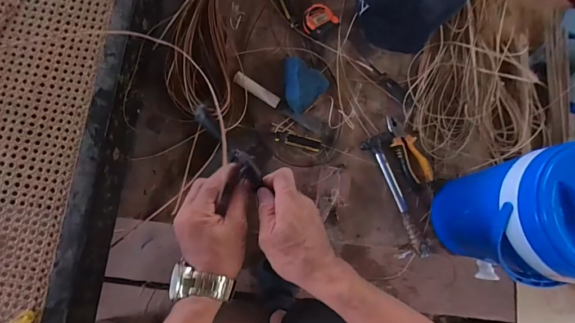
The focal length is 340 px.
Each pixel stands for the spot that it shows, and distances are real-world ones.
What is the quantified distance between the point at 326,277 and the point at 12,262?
43.8 cm

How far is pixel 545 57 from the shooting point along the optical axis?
2.286 feet

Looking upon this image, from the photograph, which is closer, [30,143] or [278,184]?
[278,184]

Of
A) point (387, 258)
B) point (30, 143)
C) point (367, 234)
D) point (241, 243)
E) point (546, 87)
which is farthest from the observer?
point (387, 258)

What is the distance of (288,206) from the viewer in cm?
36.4

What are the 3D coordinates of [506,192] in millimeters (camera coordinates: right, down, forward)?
(283, 40, 436)

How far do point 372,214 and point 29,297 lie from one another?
1.801 feet

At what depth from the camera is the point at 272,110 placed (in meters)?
0.634

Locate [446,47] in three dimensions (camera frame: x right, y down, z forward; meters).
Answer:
(0.324, -0.232, 0.685)

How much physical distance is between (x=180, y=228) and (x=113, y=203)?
254 mm

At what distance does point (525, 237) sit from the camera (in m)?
0.406

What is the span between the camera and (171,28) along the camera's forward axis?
605mm

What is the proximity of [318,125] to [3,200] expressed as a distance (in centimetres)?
50.7

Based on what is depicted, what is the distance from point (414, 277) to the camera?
4.228ft

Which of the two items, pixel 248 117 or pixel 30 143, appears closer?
pixel 30 143

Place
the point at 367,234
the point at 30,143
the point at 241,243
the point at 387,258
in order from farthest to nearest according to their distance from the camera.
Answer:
the point at 387,258, the point at 367,234, the point at 30,143, the point at 241,243

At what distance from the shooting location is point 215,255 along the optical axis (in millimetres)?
355

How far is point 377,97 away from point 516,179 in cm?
30.3

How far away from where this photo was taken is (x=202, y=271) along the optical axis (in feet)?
1.161

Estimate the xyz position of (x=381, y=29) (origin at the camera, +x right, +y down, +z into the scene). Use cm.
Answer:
(18.4, -25.7, 65.6)

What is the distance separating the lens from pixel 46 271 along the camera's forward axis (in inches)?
18.56

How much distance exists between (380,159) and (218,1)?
431 mm

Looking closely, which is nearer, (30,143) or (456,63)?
(30,143)
